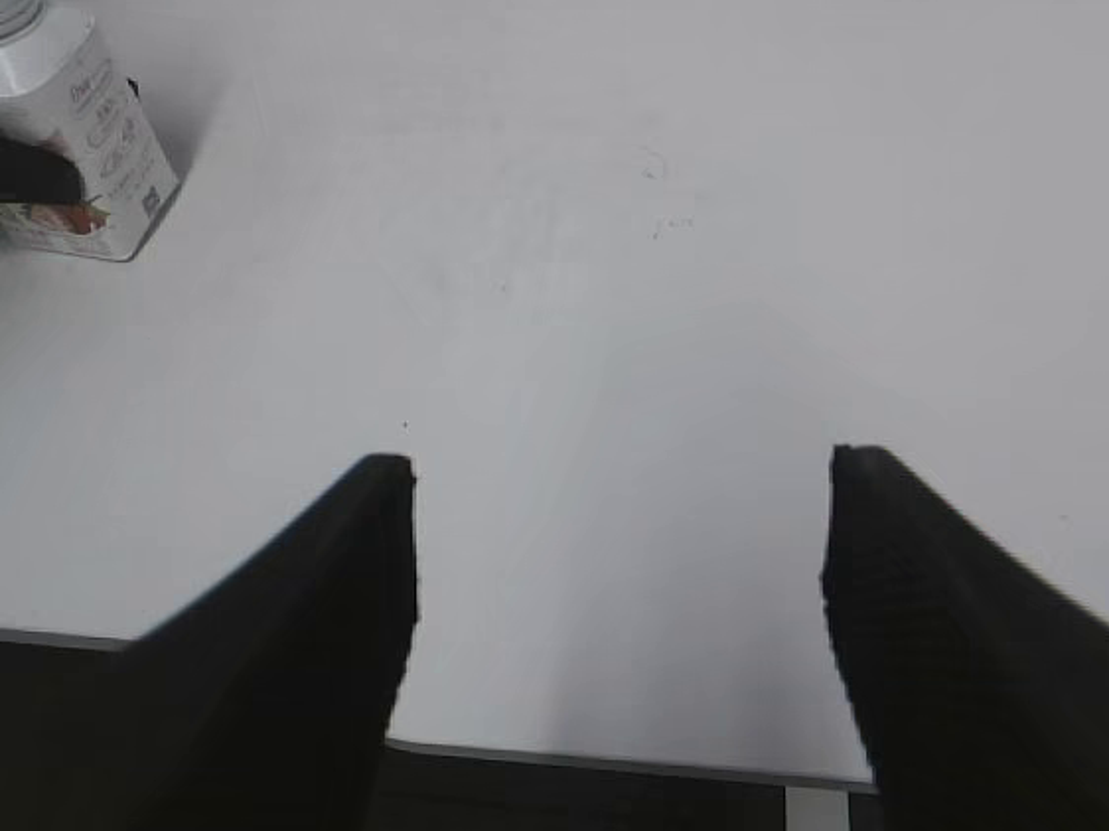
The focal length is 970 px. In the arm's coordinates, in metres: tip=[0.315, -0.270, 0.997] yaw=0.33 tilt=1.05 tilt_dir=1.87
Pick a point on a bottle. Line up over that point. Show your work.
Bottle: at (79, 129)
Where the gripper would land: (583, 826)
Error right in the picture ≈ -0.196 m
Error up in the picture ≈ 0.232 m
Picture right, in the arm's axes = (cos(yaw), sin(yaw)) = (cos(0.33), sin(0.33)) = (0.946, 0.324)
Picture up, in the arm's axes = (-sin(yaw), cos(yaw)) = (-0.324, 0.946)
Move = error right * picture right + error up * picture up = -0.196 * (0.946, 0.324) + 0.232 * (-0.324, 0.946) = (-0.261, 0.156) m
Target = tip + move = (0.315, -0.270) + (-0.261, 0.156) = (0.054, -0.114) m
Distance to move = sqrt((-0.261)^2 + 0.156^2) = 0.304 m
Lined up already (within 0.02 m)? 0.304 >= 0.02, so no
